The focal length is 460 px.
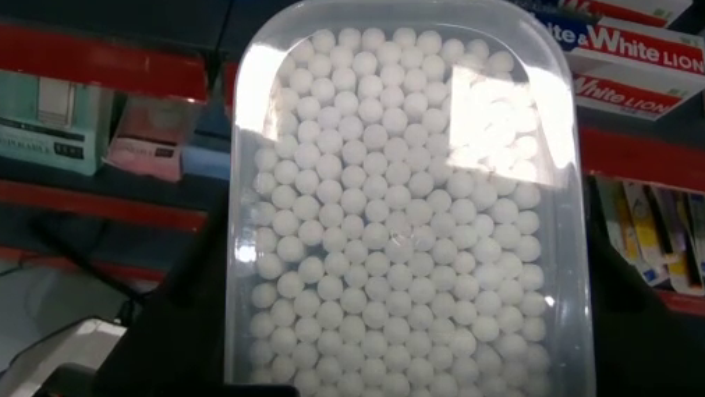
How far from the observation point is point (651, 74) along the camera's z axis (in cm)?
31.8

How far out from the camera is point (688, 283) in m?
0.76

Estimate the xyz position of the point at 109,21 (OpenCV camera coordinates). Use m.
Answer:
(-0.184, -0.134, 0.337)

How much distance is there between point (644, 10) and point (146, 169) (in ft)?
2.19

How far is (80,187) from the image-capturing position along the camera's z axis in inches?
27.56

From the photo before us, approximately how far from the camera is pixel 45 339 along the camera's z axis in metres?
1.04

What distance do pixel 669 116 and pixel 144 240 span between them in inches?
41.46

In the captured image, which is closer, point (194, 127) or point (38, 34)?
point (38, 34)

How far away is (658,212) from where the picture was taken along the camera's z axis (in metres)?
0.78

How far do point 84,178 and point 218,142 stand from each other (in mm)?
214

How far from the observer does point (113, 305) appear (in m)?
1.08

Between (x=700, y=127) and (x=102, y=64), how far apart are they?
0.48 meters

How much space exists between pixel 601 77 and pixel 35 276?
1257 mm

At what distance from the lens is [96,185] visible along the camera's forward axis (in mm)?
705

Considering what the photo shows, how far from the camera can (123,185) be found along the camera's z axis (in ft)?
2.33

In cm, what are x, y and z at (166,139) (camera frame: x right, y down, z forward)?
(-29.7, -9.2, 71.6)

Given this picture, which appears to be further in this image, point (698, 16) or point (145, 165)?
point (145, 165)

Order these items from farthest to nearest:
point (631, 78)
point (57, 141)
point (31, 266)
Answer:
point (31, 266) > point (57, 141) > point (631, 78)

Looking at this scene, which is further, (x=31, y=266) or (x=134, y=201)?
(x=31, y=266)

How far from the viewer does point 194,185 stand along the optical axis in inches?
28.65

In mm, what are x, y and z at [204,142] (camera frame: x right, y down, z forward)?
(-238, -88, 718)

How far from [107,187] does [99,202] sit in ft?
0.10

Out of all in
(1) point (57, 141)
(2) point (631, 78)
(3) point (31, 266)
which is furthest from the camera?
(3) point (31, 266)
